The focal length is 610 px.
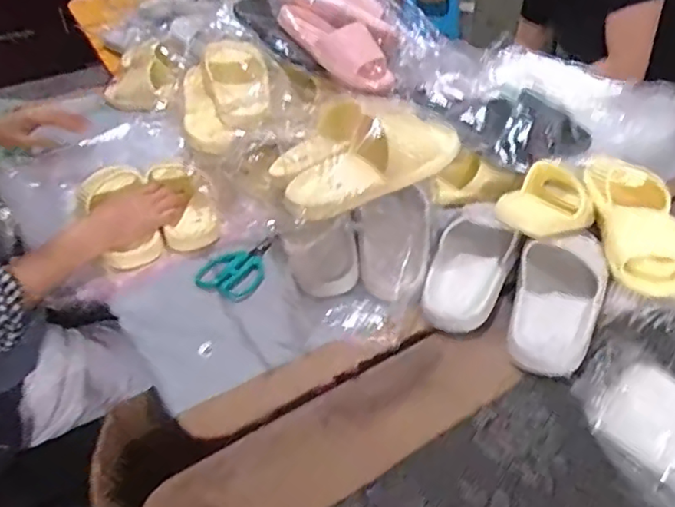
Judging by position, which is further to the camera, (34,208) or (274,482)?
(34,208)

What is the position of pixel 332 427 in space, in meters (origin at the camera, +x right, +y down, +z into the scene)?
(-0.004, 0.175, 0.617)

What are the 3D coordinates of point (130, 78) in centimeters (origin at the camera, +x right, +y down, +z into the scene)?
(-43.8, -37.0, 130.4)

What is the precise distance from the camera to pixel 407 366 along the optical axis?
26.78 inches

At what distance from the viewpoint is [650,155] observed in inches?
37.20

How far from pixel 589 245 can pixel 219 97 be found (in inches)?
22.63

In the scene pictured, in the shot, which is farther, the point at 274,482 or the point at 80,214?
the point at 80,214

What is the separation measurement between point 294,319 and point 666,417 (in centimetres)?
41.8

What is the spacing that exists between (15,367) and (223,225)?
1.126 feet

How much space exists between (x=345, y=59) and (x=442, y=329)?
0.532m

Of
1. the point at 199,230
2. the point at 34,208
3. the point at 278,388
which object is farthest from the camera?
the point at 34,208

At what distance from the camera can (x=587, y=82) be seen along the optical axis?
3.743 ft

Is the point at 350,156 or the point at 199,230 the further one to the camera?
the point at 199,230

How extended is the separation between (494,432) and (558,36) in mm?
1182

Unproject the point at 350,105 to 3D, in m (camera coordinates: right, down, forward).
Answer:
(0.019, -0.205, 0.835)

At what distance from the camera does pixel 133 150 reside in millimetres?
1069

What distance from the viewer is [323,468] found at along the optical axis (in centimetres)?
58.3

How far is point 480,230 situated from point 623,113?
43.1cm

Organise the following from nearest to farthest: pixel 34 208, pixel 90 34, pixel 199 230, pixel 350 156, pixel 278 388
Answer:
pixel 278 388 → pixel 350 156 → pixel 199 230 → pixel 34 208 → pixel 90 34

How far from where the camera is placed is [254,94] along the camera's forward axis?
0.932 metres

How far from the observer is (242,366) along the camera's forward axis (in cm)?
72.2

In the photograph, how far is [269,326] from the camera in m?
0.749

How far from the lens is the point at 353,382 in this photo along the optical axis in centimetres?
67.4
